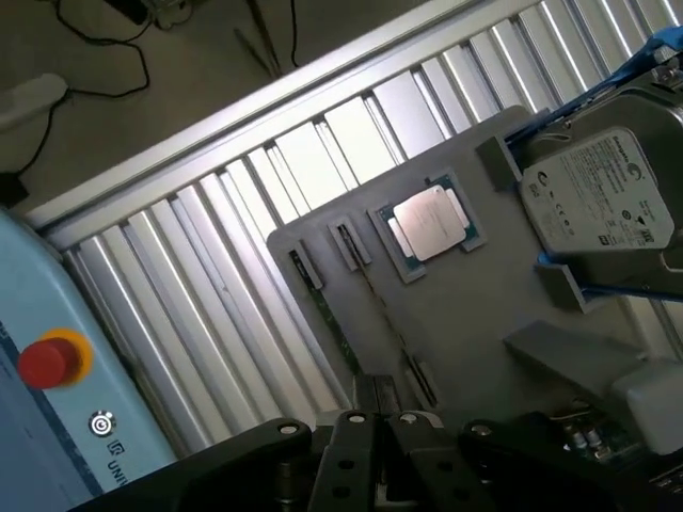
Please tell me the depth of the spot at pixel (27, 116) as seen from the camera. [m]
1.110 metres
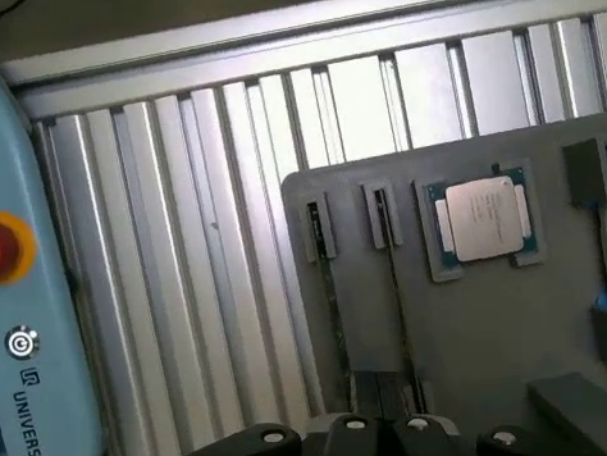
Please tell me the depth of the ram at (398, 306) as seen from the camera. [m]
0.282 metres
